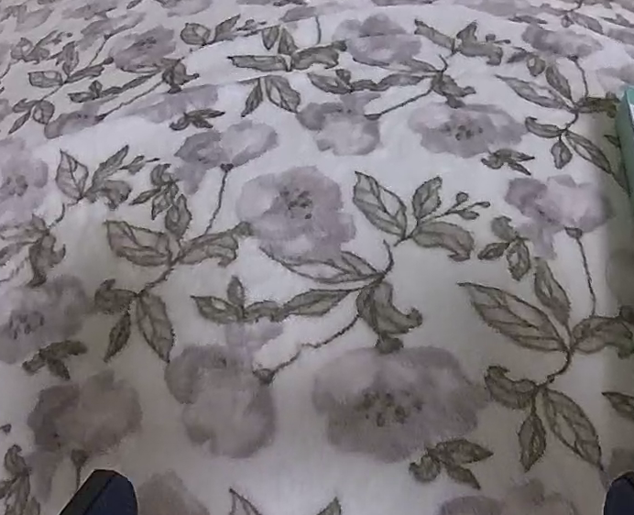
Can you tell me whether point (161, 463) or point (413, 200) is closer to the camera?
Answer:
Point (161, 463).
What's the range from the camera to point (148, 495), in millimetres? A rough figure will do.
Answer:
232 mm, roughly.
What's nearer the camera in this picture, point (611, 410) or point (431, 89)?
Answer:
Point (611, 410) is closer.
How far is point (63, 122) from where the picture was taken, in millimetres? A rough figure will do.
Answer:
Maybe 416 mm.
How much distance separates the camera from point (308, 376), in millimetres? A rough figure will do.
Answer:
Point (308, 376) sits about 262 mm away.
